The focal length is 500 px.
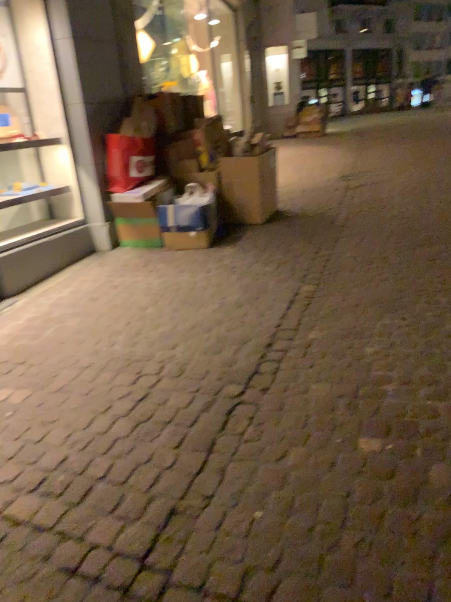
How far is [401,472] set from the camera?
165 cm

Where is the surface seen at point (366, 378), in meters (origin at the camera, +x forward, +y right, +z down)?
(2.19, 0.62, 0.37)

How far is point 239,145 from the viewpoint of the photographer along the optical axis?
15.8ft

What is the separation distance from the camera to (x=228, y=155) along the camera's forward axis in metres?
4.75

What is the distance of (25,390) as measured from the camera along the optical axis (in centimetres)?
247

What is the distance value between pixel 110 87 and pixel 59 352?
2.93 metres

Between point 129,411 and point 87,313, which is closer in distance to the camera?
point 129,411

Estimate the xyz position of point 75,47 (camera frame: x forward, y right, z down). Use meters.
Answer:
(4.07, -1.21, -2.01)

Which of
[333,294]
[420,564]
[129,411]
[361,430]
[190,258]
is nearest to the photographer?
[420,564]

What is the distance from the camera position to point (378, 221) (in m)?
4.29

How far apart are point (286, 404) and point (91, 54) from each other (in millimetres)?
3634

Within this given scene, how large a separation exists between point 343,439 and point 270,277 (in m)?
1.79

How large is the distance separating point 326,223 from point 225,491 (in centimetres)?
325

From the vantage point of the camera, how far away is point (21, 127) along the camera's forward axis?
170 inches

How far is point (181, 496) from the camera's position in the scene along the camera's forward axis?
5.73 feet

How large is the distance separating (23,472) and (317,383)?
1260 millimetres

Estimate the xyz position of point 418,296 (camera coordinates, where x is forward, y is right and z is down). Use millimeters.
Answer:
(2834, 1095, 11)

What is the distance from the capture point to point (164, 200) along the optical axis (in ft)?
14.3

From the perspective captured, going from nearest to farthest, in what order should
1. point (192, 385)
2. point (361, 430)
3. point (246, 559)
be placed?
1. point (246, 559)
2. point (361, 430)
3. point (192, 385)

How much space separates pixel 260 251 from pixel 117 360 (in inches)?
70.5

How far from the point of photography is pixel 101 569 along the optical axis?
59.7 inches

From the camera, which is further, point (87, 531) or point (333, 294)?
point (333, 294)
